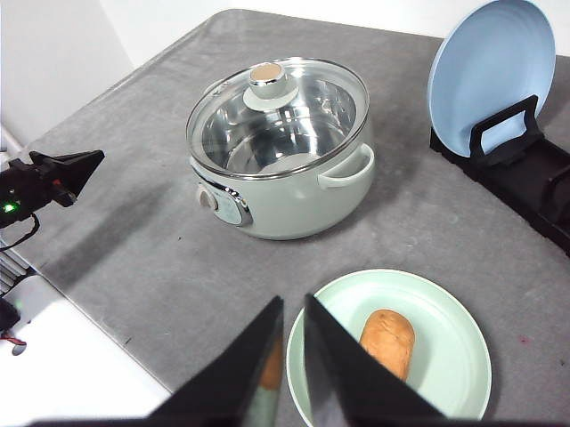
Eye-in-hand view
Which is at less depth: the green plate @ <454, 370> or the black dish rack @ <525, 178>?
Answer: The green plate, by the look of it.
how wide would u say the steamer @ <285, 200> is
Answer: About 214 millimeters across.
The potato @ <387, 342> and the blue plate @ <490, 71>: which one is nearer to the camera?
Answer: It looks like the potato is nearer.
